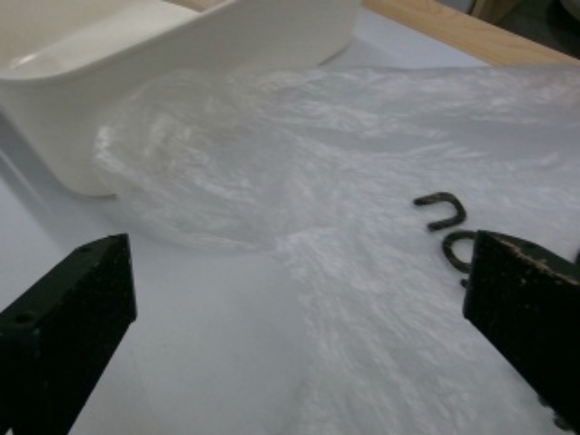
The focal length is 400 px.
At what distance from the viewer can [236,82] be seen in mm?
242

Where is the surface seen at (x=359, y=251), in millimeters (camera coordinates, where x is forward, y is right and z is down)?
(220, 38, 18)

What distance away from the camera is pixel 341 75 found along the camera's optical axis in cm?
31.1

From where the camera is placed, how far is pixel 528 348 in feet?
0.266

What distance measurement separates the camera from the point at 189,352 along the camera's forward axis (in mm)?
185

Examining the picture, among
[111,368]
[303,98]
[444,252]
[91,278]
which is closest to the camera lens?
[91,278]

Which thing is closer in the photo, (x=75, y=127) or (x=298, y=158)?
(x=75, y=127)

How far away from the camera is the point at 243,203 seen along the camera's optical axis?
236 mm

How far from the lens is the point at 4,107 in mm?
169

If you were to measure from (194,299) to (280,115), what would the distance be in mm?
147

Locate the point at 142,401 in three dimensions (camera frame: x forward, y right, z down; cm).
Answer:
(17.2, -6.7, 8.3)

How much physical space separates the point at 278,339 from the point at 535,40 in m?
1.657

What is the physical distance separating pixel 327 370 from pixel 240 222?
94 millimetres

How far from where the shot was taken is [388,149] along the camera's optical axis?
26.6 cm

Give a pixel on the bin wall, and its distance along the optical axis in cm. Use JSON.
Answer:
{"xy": [75, 125], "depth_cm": 17.9}

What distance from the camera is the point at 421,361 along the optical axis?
18.8 centimetres

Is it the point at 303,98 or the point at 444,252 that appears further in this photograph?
the point at 303,98

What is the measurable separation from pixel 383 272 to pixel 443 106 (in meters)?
0.148
